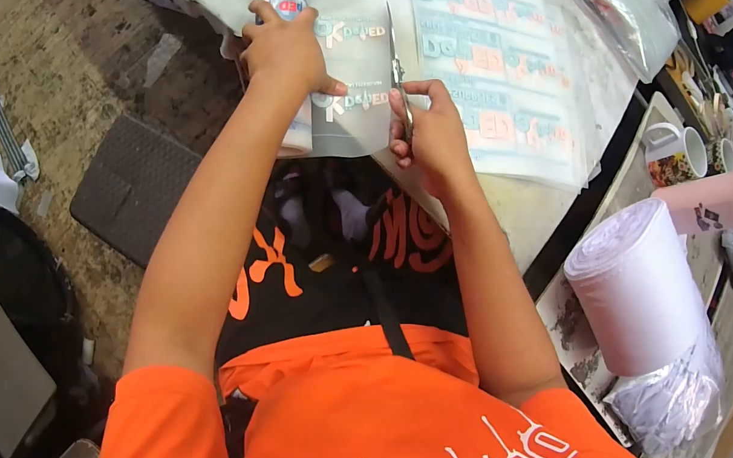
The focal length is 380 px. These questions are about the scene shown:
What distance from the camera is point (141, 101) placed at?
3.629 ft

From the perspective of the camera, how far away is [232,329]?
0.535m

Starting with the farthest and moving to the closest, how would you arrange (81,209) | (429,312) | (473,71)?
(81,209), (429,312), (473,71)

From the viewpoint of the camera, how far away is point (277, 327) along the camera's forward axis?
52.3cm

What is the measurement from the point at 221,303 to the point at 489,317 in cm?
25.1

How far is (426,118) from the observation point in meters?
0.340

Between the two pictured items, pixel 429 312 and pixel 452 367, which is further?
pixel 429 312

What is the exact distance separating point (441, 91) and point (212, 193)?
10.10 inches

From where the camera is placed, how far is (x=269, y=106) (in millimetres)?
293

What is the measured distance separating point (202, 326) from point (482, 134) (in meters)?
0.389

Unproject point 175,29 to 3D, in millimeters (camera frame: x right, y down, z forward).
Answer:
(-710, -764, 1141)

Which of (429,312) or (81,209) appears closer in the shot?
(429,312)

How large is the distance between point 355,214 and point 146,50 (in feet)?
3.361

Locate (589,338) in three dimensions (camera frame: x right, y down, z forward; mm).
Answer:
(333, 163, 465)

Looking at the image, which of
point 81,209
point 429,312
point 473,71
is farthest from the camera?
point 81,209

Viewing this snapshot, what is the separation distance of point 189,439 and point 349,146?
0.340 metres

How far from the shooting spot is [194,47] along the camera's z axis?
3.854 ft

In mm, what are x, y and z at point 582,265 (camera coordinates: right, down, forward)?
(259, 45, 393)

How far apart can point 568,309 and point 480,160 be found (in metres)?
0.242

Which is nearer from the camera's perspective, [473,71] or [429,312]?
[473,71]

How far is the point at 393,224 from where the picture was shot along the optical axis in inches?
25.31

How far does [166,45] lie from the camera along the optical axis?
1131 mm

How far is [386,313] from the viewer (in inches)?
20.29
